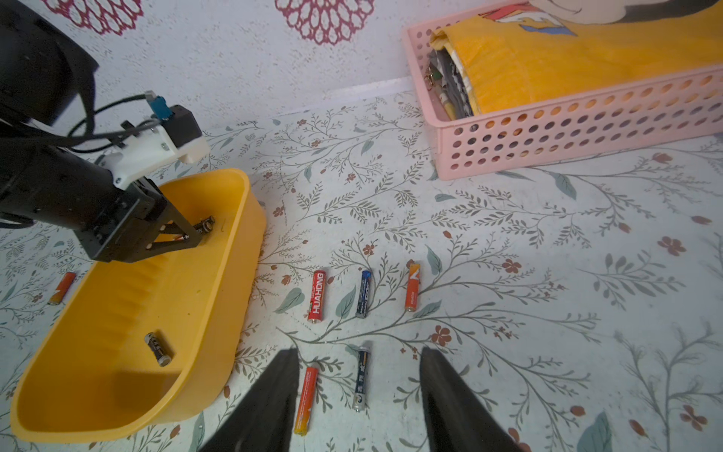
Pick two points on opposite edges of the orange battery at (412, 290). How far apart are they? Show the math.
True size: about 4.3 cm
Opposite edges: (410, 311), (415, 263)
Size in the image = sqrt((415 - 410)^2 + (311 - 263)^2) = 48 px
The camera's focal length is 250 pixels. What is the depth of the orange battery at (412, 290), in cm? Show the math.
Depth = focal length * true size / size in the image = 250 * 4.3 / 48 = 22.4 cm
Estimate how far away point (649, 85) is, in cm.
22.0
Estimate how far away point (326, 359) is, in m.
0.227
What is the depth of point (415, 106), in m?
0.414
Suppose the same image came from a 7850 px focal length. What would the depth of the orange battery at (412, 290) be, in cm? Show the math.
Depth = focal length * true size / size in the image = 7850 * 4.3 / 48 = 703.2 cm
